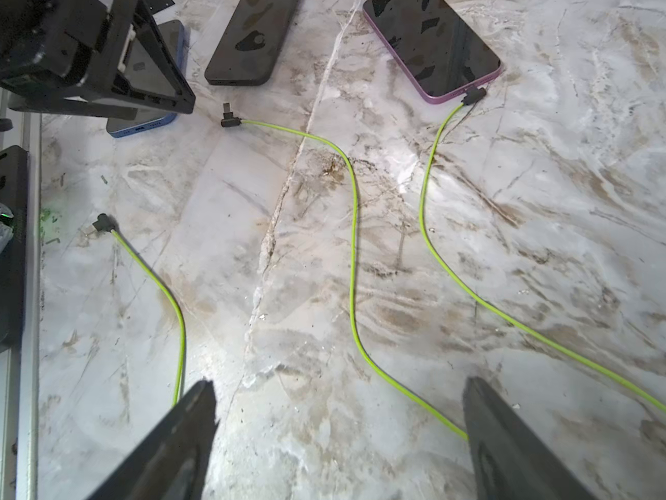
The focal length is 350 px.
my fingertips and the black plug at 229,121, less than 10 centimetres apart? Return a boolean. false
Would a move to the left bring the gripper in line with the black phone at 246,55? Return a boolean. true
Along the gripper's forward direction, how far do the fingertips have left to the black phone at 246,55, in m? 0.313
